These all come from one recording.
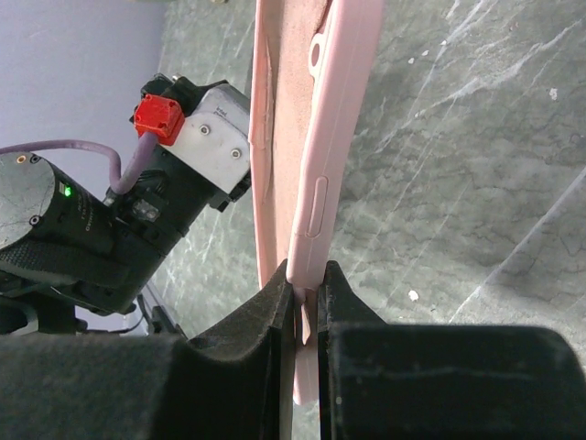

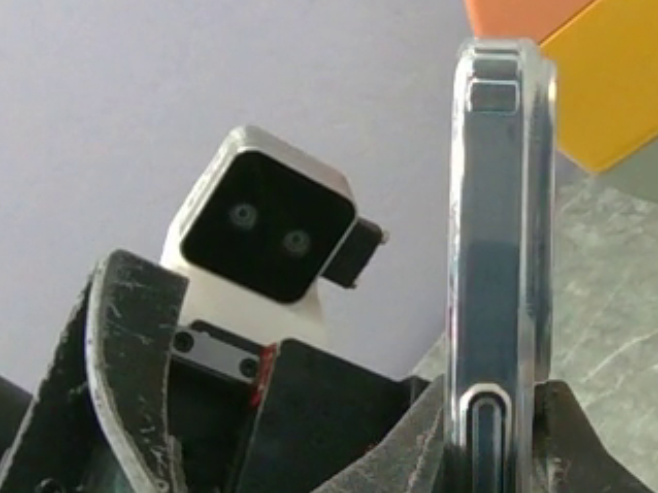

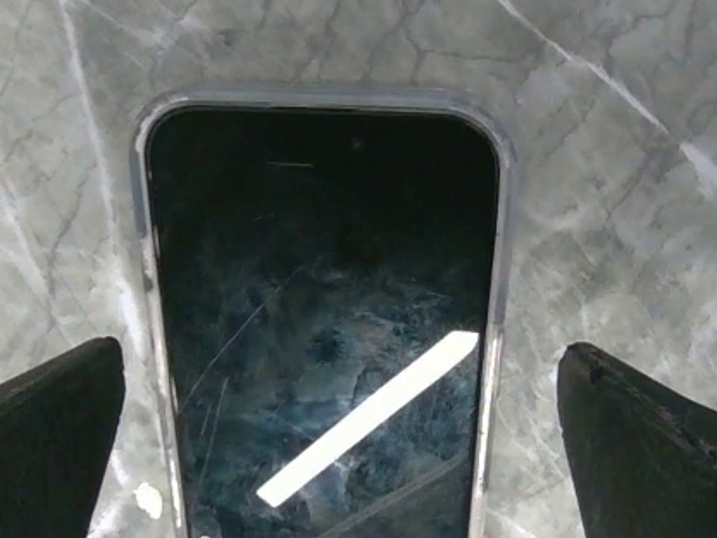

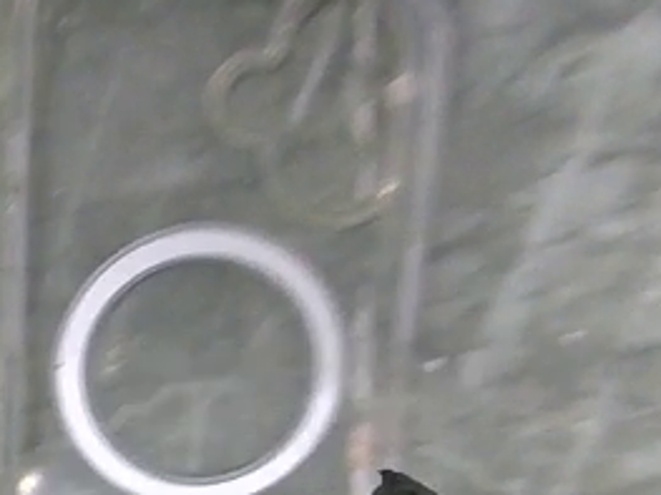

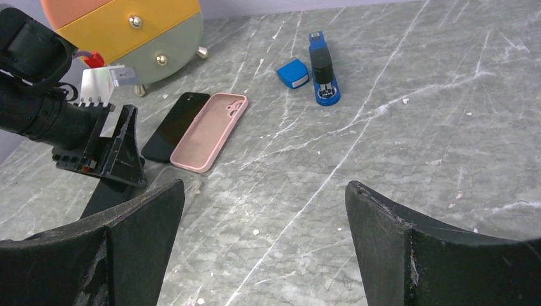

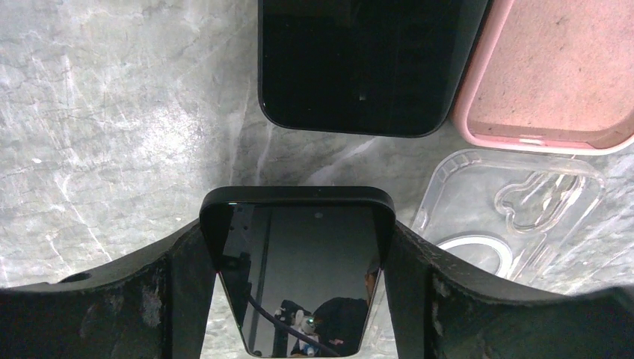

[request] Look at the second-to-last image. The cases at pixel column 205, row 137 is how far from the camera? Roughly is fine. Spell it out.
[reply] seventeen inches
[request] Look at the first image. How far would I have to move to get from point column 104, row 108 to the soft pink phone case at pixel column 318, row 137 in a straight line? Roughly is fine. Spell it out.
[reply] twenty-eight inches
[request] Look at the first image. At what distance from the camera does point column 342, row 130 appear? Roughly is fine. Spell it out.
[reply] four inches
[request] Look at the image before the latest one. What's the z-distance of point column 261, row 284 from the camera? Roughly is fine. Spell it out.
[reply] twelve inches
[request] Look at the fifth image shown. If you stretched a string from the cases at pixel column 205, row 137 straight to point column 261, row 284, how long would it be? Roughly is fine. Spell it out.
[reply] ten inches
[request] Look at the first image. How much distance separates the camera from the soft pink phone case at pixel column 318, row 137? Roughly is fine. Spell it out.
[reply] four inches
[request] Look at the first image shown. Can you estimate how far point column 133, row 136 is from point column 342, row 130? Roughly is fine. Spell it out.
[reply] twenty-eight inches
